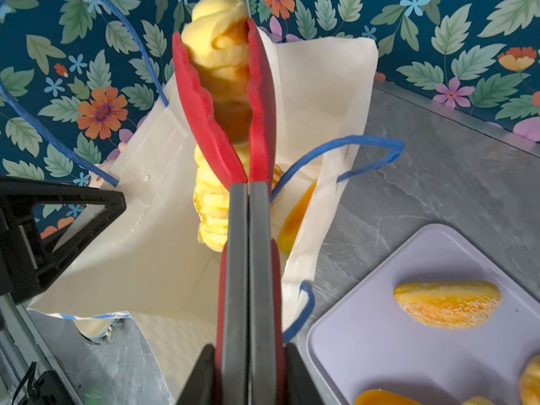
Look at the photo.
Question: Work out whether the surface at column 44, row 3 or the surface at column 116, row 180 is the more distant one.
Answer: The surface at column 44, row 3 is more distant.

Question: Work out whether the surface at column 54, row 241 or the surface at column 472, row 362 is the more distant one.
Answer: The surface at column 472, row 362 is more distant.

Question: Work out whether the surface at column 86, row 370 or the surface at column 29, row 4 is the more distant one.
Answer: The surface at column 86, row 370 is more distant.

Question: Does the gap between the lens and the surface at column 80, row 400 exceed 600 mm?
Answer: no

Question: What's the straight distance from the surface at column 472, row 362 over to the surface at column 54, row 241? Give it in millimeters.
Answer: It's about 472 mm.

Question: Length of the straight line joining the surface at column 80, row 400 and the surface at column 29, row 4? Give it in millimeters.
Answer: I'd say 551 mm.

